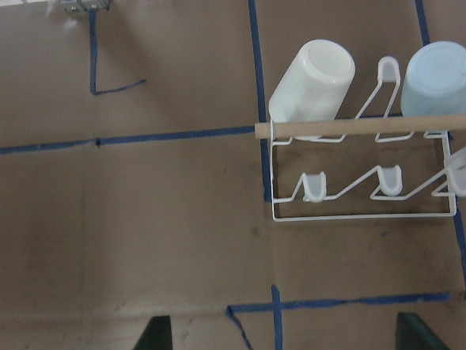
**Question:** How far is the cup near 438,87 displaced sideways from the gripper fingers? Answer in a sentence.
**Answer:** The left/right gap between the gripper fingers and the cup near 438,87 measures 6.3 in to the right.

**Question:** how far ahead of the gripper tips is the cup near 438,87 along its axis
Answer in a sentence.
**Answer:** The approach-axis offset between the TCP and the cup near 438,87 is 7.7 in.

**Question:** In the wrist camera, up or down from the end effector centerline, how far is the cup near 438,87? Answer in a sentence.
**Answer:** In the gripper's frame, the cup near 438,87 sits relative to its pointing line, up or down, at 5.4 in up.

